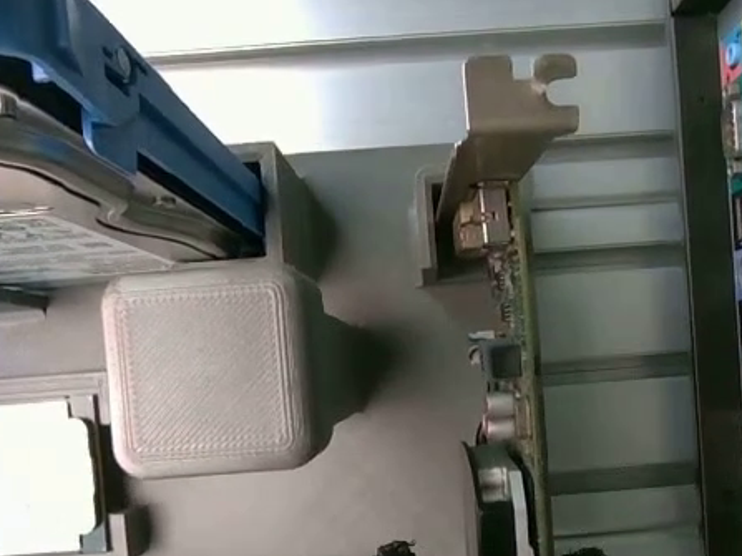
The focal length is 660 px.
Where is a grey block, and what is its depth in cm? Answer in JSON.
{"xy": [214, 369], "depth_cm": 8.8}
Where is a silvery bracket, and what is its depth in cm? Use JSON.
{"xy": [508, 117], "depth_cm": 10.8}
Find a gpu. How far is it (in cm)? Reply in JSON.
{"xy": [508, 468], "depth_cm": 15.8}
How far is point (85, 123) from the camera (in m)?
0.10
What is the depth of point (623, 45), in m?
0.23
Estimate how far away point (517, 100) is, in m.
0.11
